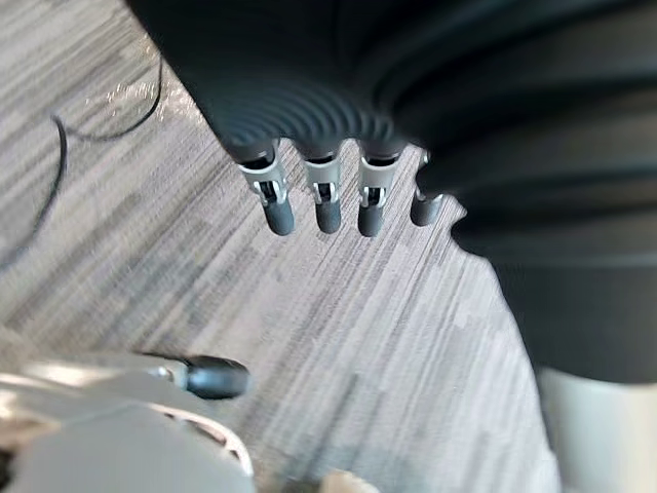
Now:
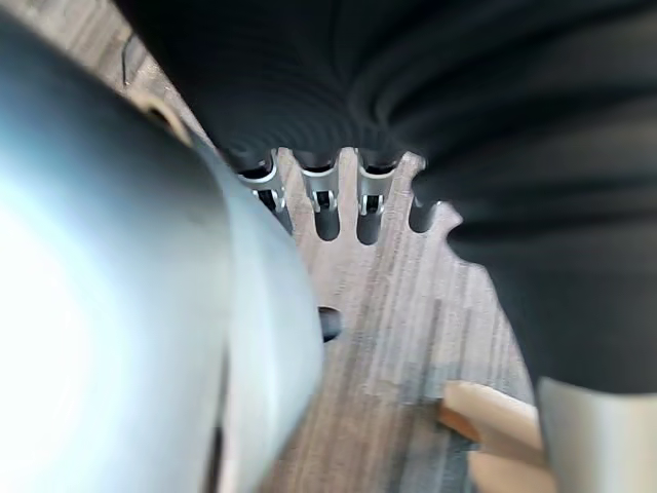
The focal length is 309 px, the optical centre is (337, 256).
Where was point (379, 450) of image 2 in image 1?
out of view
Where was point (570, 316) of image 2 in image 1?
on the gripper
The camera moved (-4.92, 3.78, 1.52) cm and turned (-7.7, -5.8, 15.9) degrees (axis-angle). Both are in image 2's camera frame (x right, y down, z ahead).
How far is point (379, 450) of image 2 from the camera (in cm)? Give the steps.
Match in image 1: out of view, so can't triangulate
Depth by eye ≈ 53.4 cm
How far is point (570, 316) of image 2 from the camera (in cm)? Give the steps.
Match in image 1: it moves with the camera, so can't triangulate
Depth by eye ≈ 6.4 cm
